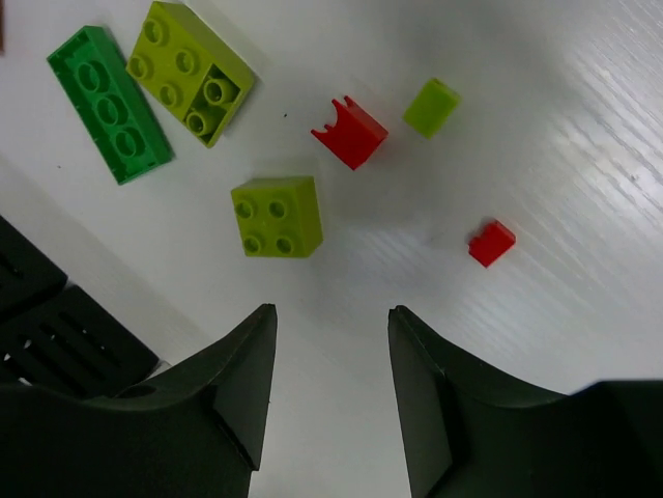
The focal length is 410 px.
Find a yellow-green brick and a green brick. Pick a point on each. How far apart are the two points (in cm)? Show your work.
Yellow-green brick: pixel (277, 212), depth ≈ 17.0 cm
Green brick: pixel (180, 61), depth ≈ 15.7 cm
Offset across the image ≈ 6.7 cm
Depth offset = 17.0 - 15.7 = 1.3 cm
Straight-line distance = sqrt(offset across the image^2 + depth offset^2) = sqrt(6.7^2 + 1.3^2) = 6.8 cm
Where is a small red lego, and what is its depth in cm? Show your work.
Pixel: (353, 139)
Edge pixels: (332, 150), (365, 112)
Apparent size = sqrt((365 - 332)^2 + (150 - 112)^2) = 50 px
True size ≈ 2.0 cm
Distance from the camera = focal length * true size / apparent size = 410 * 2.0 / 50 = 16.4 cm
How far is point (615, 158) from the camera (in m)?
0.138
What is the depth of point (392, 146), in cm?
16.3
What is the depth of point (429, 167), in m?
0.161
